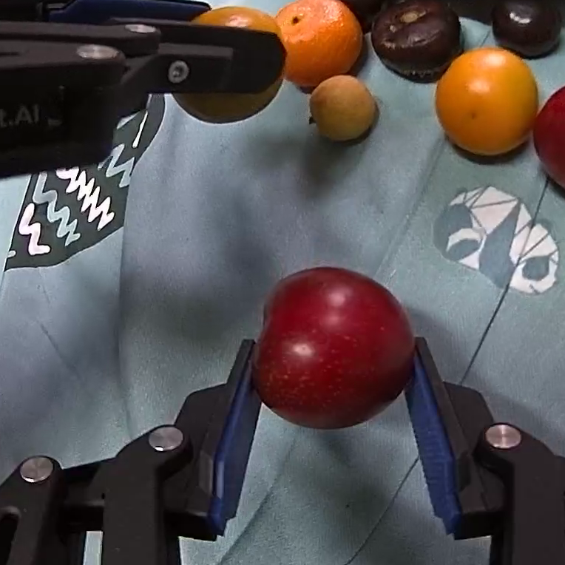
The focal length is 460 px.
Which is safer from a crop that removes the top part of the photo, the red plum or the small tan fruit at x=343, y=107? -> the red plum
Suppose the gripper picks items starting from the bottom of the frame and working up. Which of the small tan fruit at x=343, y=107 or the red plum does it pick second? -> the small tan fruit
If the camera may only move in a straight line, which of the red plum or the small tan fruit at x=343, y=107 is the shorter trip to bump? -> the red plum
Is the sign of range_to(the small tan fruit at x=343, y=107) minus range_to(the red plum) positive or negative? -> positive
